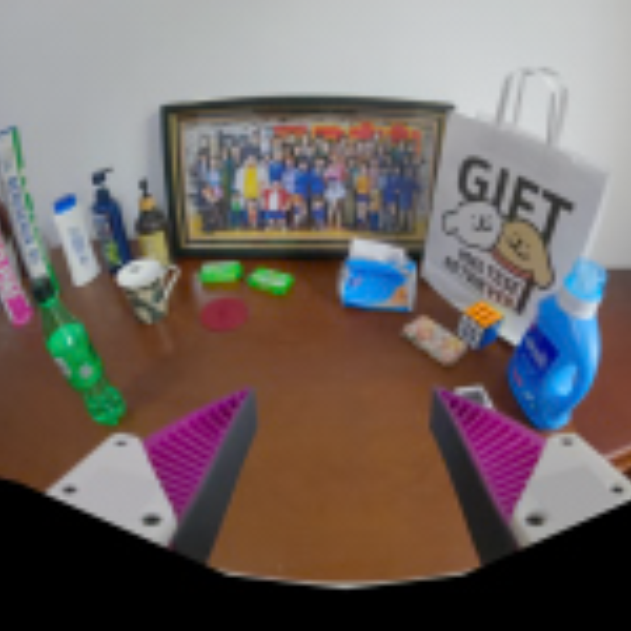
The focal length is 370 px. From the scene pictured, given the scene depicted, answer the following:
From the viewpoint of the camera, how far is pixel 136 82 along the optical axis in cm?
64.0

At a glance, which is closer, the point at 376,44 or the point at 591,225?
the point at 591,225

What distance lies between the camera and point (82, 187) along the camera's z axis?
2.639ft

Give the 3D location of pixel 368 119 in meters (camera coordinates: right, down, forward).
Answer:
(0.103, -0.391, 0.662)

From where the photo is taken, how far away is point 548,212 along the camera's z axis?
0.45 metres

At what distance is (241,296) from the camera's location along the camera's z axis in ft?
2.37

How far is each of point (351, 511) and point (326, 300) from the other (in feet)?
1.35

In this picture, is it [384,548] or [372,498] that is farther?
[372,498]

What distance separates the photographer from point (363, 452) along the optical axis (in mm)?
470

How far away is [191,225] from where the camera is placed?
0.79 metres

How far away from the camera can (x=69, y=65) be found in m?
0.58

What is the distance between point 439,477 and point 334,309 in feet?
1.22

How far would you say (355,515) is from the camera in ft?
1.31

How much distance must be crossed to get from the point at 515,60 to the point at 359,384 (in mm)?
764

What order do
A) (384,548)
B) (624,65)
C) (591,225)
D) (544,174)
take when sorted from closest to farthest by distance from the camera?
(384,548) < (591,225) < (544,174) < (624,65)

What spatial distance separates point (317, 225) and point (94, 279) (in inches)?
21.60

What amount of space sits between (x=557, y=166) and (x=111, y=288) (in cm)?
88.3

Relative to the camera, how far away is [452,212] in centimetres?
61.4

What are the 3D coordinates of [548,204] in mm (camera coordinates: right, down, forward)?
(342, -153, 443)

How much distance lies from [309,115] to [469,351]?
549 mm

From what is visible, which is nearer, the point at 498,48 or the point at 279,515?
the point at 279,515

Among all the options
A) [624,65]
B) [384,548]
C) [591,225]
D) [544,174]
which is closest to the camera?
[384,548]

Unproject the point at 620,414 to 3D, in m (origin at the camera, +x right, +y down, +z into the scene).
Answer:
(0.519, 0.204, 0.456)
